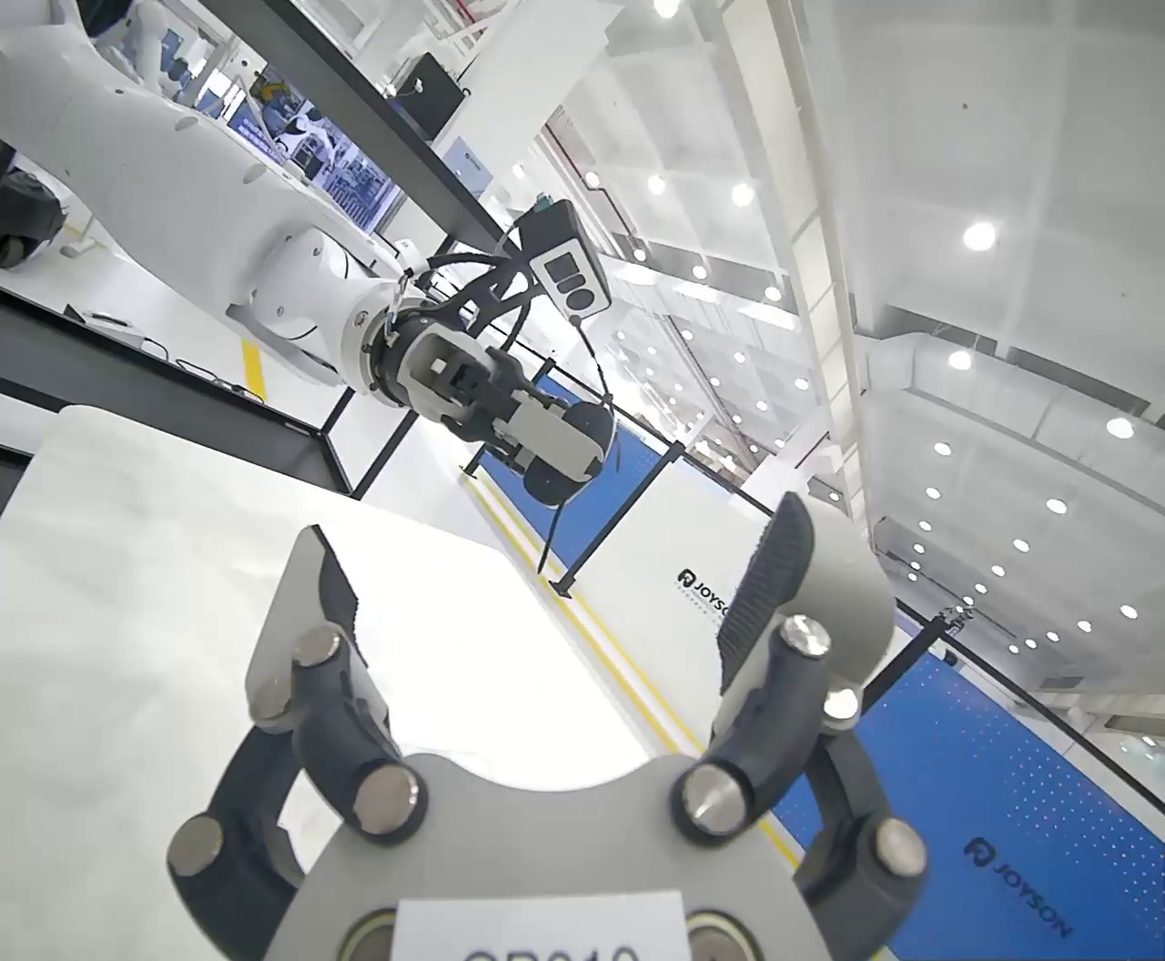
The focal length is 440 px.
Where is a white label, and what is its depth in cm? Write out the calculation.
Position in the image: (608, 925)
Edges: (394, 926), (685, 926)
Apparent size = 685 - 394 = 291 px
Physical size ≈ 3.2 cm
Depth = focal length × physical size / apparent size = 440 × 3.2 / 291 = 4.8 cm
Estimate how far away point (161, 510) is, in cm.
34.7
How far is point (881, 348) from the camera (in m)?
3.703
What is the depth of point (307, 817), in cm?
24.0
